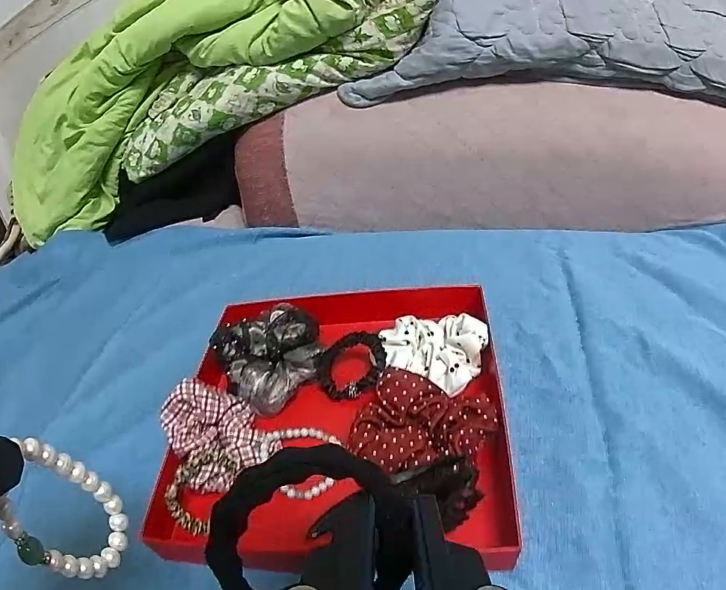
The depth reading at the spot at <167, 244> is 24.5 inches.
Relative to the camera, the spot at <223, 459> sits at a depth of 11.1 inches.
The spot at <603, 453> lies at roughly 10.8 inches from the camera.
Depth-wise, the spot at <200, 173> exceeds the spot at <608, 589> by 18.5 inches.
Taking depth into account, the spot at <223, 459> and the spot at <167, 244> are 17.0 inches apart.
